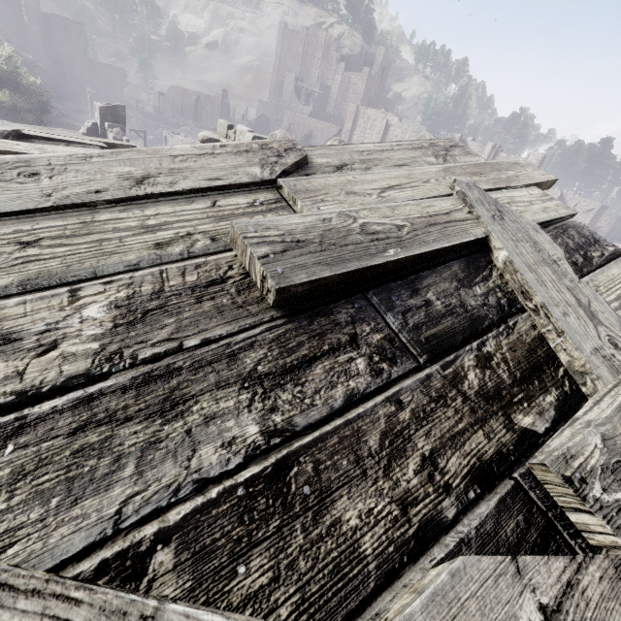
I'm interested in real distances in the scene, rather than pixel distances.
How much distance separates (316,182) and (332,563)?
2408 millimetres

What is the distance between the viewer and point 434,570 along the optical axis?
42.7 inches

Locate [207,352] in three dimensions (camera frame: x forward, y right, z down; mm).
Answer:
(1467, -488, 199)

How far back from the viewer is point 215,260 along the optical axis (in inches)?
72.8

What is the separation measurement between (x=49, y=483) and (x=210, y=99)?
205 feet

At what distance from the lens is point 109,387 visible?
4.19ft

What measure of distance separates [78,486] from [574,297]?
2.93m

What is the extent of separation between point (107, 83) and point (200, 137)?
71388 mm

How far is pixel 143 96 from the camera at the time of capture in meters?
68.1

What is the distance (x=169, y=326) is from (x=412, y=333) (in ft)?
4.34

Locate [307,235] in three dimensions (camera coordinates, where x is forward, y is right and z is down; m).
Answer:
(1.88, -0.02, -0.46)

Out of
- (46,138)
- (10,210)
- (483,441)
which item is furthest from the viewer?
(46,138)

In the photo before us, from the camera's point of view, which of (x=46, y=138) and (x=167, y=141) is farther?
(x=167, y=141)

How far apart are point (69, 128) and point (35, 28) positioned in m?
12.1

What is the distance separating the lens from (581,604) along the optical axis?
3.25 feet

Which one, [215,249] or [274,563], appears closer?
[274,563]

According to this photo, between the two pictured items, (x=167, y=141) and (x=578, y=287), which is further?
(x=167, y=141)

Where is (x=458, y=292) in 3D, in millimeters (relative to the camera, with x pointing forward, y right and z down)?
(2137, 1018, -124)

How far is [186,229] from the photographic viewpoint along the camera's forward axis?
196 cm

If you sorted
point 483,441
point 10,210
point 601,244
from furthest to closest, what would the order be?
point 601,244
point 10,210
point 483,441

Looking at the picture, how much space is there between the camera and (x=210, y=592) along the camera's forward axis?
0.97 metres

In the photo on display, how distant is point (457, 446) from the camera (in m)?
1.43

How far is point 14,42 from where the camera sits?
38.7 meters
